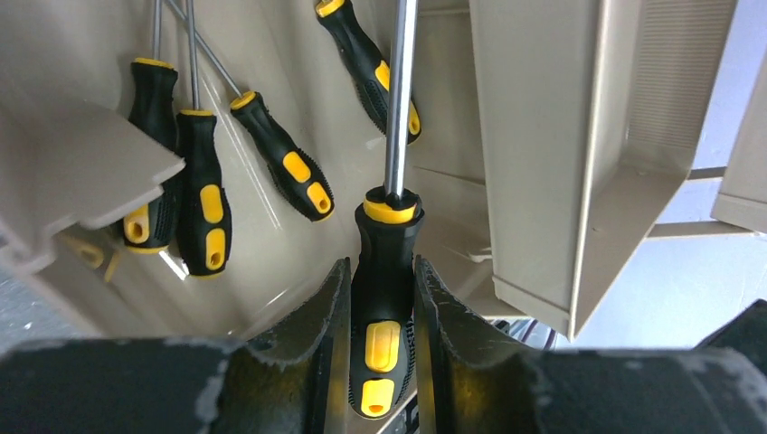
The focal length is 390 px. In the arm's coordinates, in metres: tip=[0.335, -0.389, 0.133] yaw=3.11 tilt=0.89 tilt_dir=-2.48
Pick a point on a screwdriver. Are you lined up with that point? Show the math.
Screwdriver: pixel (389, 212)
Spot straight below the gripper: (253, 202)
Offset right in the picture ≈ -0.012 m, after correcting for the viewing angle (in raw pixels, the point is right of the landing spot)
Offset up in the picture ≈ 0.029 m, after correcting for the viewing angle (in raw pixels, the point is below the landing spot)
Picture right, in the arm's axes = (cos(yaw), sin(yaw)) = (cos(3.11), sin(3.11)) = (-1.000, 0.032)
Picture up, in the arm's axes = (-sin(yaw), cos(yaw)) = (-0.032, -1.000)
Move = offset right · picture right + offset up · picture up = -0.012 · (-1.000, 0.032) + 0.029 · (-0.032, -1.000) = (0.011, -0.029) m
New position = tip + move = (0.335, -0.389) + (0.011, -0.029) = (0.346, -0.418) m
Length of the move = √(0.011² + (-0.029)²) = 0.031 m
Lined up (within 0.02 m)? 0.031 ≥ 0.02, so no
